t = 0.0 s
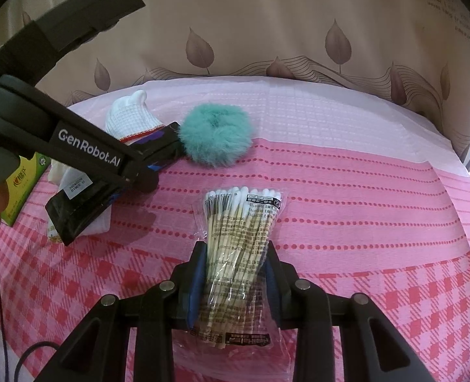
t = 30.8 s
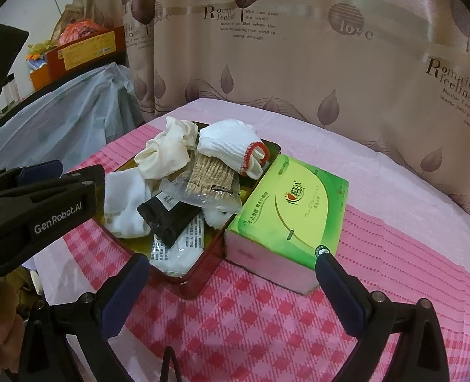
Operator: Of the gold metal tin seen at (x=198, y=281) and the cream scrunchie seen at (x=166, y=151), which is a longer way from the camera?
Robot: cream scrunchie
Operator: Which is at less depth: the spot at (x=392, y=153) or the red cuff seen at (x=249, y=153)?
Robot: red cuff seen at (x=249, y=153)
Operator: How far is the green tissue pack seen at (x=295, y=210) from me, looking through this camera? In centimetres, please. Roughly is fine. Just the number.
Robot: 17
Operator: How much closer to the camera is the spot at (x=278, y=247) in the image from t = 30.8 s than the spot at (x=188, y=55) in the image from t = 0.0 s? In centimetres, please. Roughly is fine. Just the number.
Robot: 16
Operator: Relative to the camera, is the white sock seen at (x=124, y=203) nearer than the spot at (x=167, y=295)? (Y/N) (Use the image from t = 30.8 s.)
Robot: N
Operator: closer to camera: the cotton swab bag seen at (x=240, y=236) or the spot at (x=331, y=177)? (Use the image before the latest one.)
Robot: cotton swab bag seen at (x=240, y=236)
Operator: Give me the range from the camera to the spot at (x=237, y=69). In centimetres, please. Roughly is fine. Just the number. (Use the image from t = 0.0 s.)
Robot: 32
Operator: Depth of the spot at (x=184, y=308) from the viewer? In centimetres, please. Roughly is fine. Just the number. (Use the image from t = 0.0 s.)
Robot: 6
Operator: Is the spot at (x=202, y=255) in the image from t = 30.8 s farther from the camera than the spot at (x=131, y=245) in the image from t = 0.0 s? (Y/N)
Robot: Y
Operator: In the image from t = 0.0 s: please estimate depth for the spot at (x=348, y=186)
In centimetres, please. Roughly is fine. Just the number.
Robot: 15
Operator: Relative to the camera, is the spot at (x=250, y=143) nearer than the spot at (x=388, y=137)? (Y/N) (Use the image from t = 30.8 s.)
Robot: Y
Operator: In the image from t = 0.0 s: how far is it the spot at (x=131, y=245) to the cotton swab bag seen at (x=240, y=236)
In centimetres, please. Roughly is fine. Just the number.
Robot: 8
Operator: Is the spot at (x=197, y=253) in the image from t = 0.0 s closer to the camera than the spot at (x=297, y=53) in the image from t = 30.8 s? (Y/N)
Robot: Y
